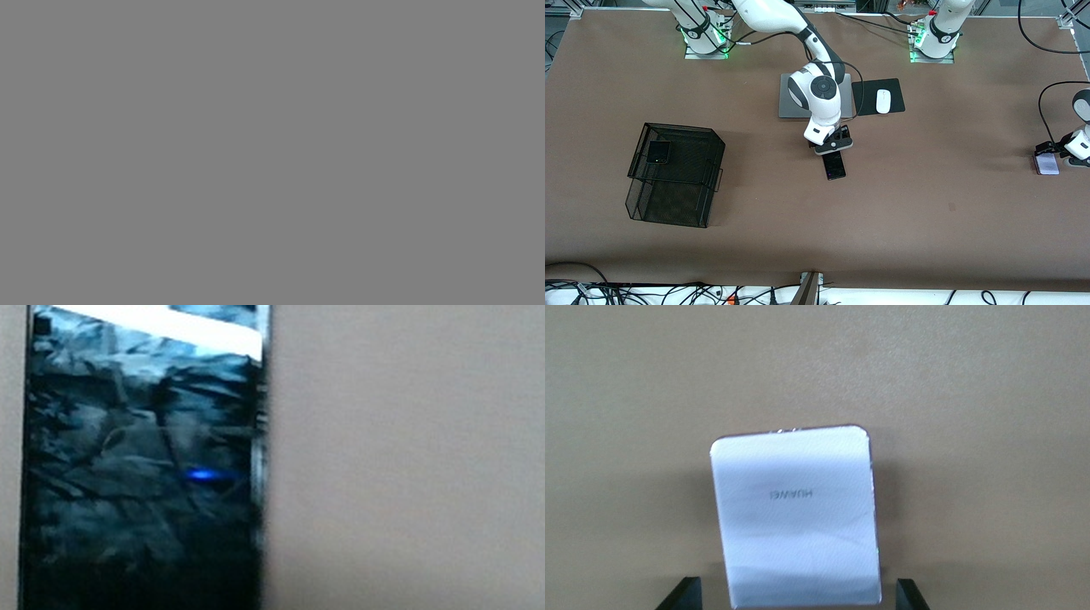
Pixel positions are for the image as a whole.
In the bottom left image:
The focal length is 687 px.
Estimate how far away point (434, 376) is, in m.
0.209
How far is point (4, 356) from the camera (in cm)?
21.5
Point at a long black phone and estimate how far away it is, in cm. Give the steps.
Location: (144, 511)
Endpoints: (19, 505), (263, 512)
Span in pixels = sqrt((263 - 19)**2 + (512 - 505)**2) = 244 px
True span ~ 7.2 cm
Distance = focal length * true span / span in pixels = 687 * 7.2 / 244 = 20.3 cm
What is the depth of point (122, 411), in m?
0.201
